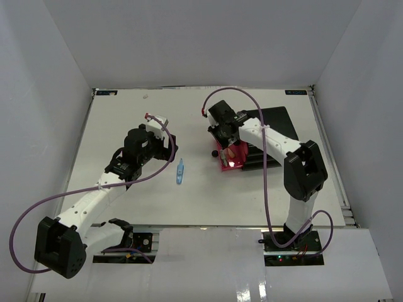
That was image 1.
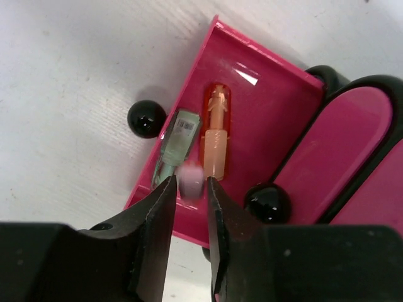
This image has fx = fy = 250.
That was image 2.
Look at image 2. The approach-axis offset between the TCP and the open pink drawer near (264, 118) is 0.083 m.
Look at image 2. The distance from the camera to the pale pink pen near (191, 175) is 0.137 m.
